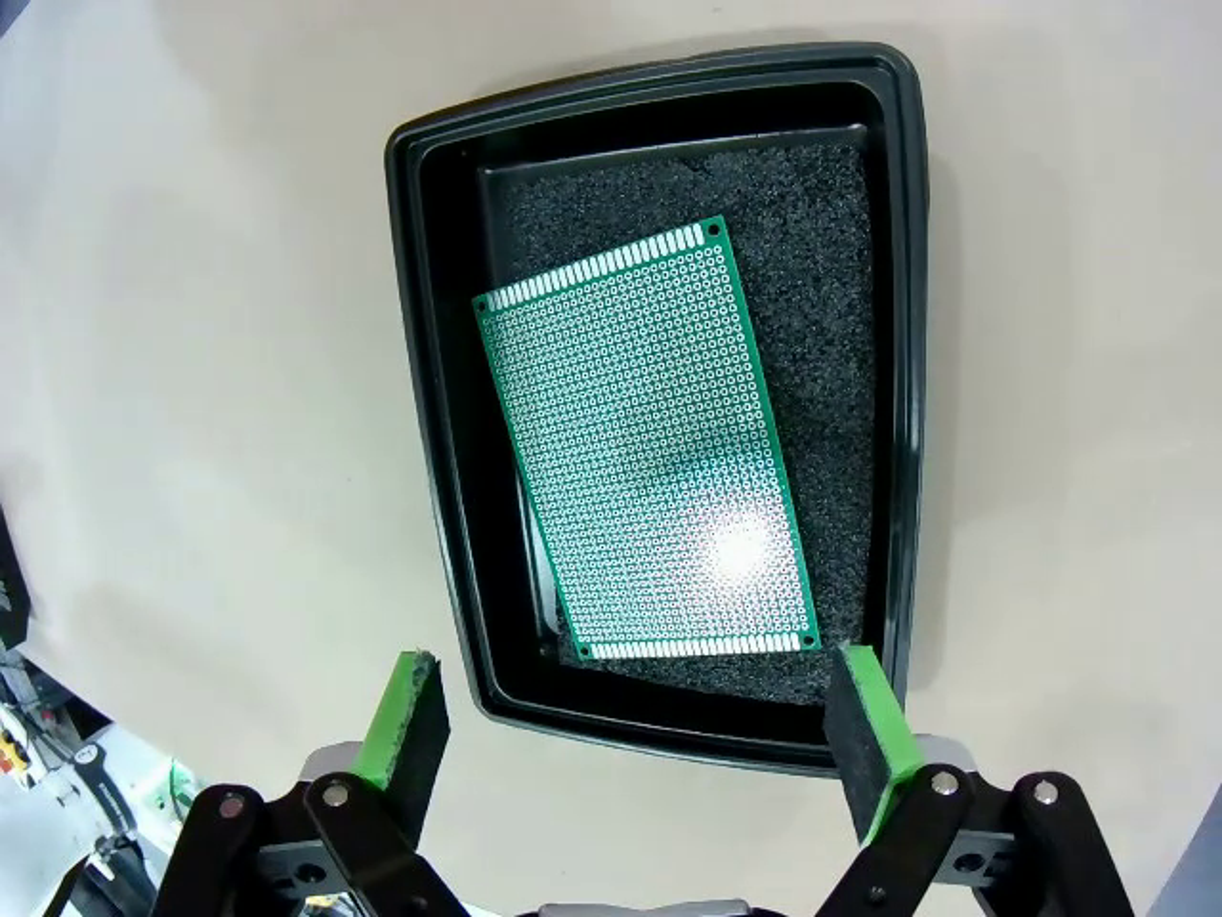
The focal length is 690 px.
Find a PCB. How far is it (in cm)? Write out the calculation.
Position in the image: (644, 444)
Endpoints: (596, 256), (702, 656)
Apparent size = sqrt((702 - 596)^2 + (656 - 256)^2) = 414 px
True size ≈ 12.2 cm
Distance from the camera = focal length * true size / apparent size = 690 * 12.2 / 414 = 20.3 cm
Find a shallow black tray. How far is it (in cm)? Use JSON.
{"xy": [422, 346], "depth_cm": 18.8}
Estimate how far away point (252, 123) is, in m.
0.22
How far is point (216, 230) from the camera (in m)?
0.24
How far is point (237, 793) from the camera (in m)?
0.09
